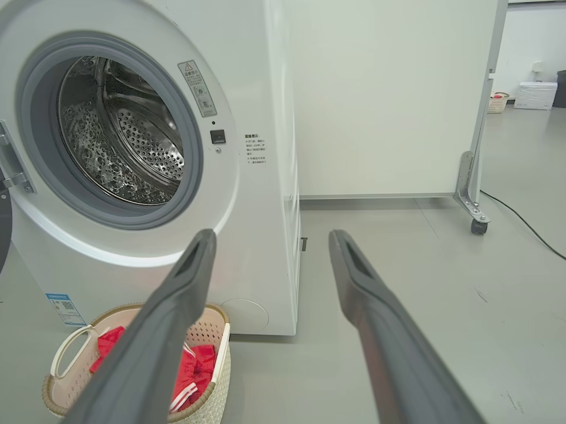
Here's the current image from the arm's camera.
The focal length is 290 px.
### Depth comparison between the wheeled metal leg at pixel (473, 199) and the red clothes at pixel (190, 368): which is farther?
the wheeled metal leg

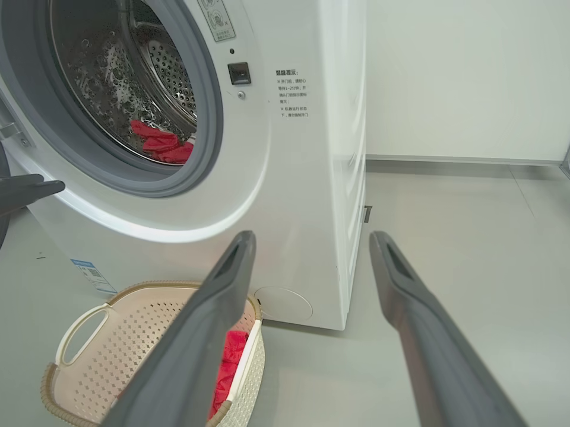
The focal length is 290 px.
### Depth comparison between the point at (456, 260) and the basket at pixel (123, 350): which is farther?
the point at (456, 260)

